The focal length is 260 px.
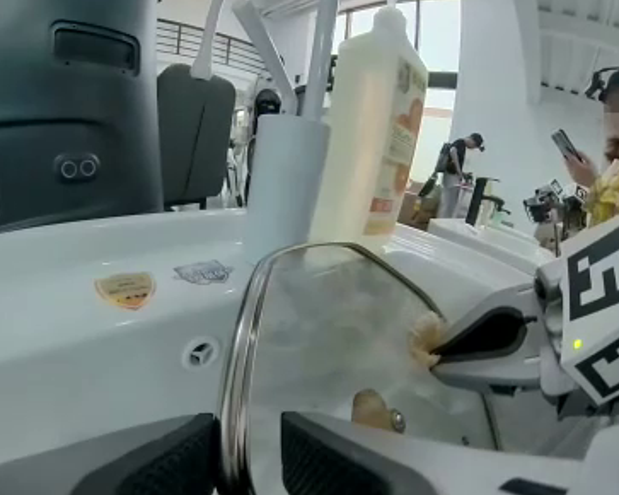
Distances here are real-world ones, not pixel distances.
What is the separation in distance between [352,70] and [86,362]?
320 mm

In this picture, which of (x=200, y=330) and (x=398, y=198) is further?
(x=398, y=198)

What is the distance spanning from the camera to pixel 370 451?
0.068m

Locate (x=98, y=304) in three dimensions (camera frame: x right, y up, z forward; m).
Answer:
(-0.118, -0.029, 0.111)

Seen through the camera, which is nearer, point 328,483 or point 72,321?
point 328,483

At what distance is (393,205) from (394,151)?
0.060m

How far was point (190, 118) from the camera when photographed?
693 mm

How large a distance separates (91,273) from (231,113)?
0.851m

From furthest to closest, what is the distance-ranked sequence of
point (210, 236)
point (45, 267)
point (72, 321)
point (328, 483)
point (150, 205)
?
point (150, 205) → point (210, 236) → point (45, 267) → point (72, 321) → point (328, 483)

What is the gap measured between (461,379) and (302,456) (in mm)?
177

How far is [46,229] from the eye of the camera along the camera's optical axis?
4.96 inches

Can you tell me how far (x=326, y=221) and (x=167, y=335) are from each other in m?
0.204

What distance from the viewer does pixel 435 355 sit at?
228mm

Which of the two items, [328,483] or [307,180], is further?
[307,180]

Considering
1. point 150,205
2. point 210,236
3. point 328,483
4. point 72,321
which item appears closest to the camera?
point 328,483

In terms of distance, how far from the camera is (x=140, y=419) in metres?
0.110

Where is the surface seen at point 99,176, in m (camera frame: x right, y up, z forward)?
(-0.270, 0.107, 0.270)

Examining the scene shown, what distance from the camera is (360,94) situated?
0.805ft

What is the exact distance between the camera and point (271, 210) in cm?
18.9

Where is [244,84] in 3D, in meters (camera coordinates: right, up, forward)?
(-1.255, 3.653, 5.240)

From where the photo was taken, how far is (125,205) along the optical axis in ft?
1.042

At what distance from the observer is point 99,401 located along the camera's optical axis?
0.300ft

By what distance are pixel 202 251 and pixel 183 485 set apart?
6.71 inches
